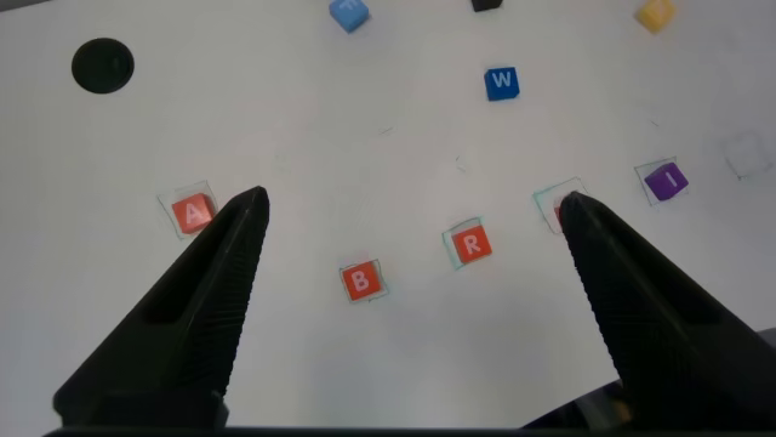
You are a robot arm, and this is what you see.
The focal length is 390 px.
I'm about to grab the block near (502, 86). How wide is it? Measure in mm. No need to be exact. 32 mm
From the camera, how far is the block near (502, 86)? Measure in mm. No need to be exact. 407 mm
